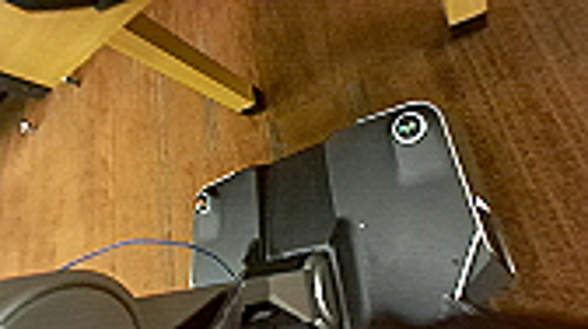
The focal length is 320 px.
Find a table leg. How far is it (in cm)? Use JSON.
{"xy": [145, 40], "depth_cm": 74.4}
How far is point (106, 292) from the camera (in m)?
0.268
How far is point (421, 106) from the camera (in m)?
0.547
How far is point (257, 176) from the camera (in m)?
0.745
